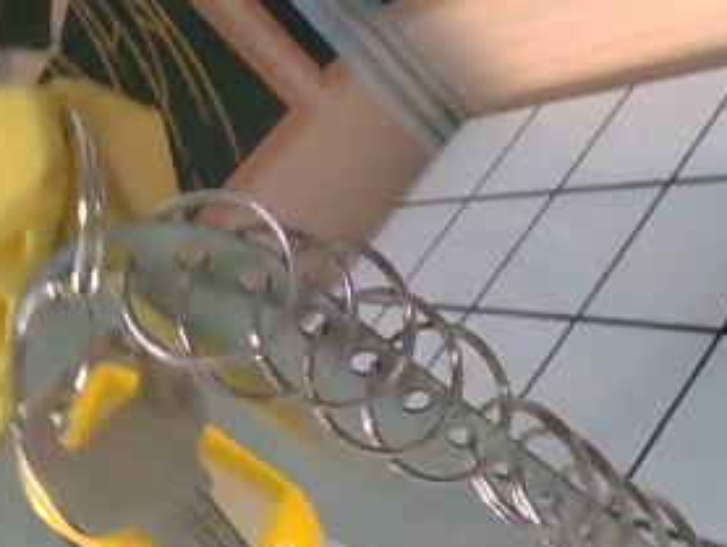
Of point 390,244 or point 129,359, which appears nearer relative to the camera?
point 129,359

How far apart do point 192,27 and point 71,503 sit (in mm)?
731

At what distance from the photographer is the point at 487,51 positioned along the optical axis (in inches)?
32.57

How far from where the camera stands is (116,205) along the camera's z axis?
0.14m

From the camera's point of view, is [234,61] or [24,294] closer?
[24,294]

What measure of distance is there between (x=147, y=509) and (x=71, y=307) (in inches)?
1.33

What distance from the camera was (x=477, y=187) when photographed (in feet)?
2.52

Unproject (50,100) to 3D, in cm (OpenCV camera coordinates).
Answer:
(-4.0, -2.2, 13.1)

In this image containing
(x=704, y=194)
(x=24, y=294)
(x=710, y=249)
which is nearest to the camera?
(x=24, y=294)

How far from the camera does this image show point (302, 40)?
2.871 feet

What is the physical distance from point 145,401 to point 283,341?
22 millimetres

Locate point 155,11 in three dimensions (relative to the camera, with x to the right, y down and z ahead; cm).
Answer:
(-16.6, -20.8, 81.8)

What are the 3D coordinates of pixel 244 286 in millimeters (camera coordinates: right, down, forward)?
(-17, 2, 151)

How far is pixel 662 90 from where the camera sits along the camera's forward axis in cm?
67.0

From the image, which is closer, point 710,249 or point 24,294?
point 24,294

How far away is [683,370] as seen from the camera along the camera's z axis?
47.2cm

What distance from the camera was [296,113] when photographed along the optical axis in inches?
34.40

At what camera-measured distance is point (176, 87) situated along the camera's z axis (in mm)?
827

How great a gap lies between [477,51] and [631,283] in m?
0.35

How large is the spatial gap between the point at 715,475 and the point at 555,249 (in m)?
0.23

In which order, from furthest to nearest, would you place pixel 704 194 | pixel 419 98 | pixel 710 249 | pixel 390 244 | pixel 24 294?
1. pixel 419 98
2. pixel 390 244
3. pixel 704 194
4. pixel 710 249
5. pixel 24 294

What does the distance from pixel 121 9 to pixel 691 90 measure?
17.07 inches

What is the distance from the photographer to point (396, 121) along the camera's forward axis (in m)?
0.92
